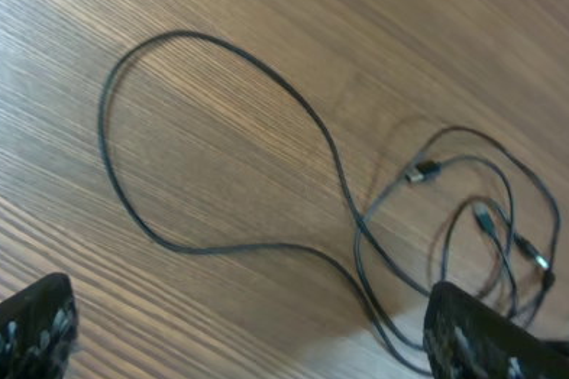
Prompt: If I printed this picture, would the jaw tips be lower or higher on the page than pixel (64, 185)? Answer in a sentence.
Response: In the picture, the jaw tips appear lower than pixel (64, 185).

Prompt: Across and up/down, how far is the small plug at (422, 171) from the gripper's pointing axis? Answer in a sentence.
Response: Move the gripper 5.5in right and 5.1in down.

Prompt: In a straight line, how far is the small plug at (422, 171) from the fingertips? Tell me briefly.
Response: My estimate: 13.2in.

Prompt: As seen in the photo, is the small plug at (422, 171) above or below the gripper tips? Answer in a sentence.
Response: In the photo, the small plug at (422, 171) is above the gripper tips.

